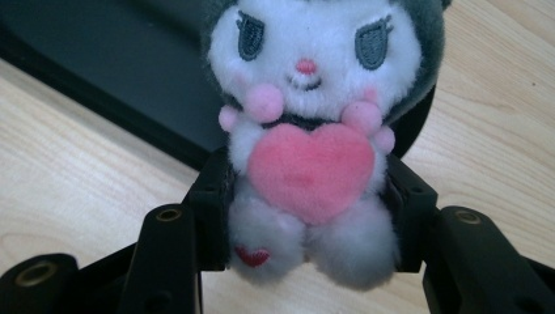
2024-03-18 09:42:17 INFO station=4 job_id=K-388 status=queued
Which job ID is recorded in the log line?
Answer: K-388
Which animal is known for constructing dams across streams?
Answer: The beaver
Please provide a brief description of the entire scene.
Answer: A plush character with a white face and a dark hood is positioned between two black gripper fingers, with a pink heart on its front. Behind it, a black object with a raised edge rests on a light wood-grain surface.
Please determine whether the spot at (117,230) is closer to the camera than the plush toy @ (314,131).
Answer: no
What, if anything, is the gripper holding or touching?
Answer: The gripper is holding a plush toy.
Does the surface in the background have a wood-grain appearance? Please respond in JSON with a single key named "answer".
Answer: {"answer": "yes"}
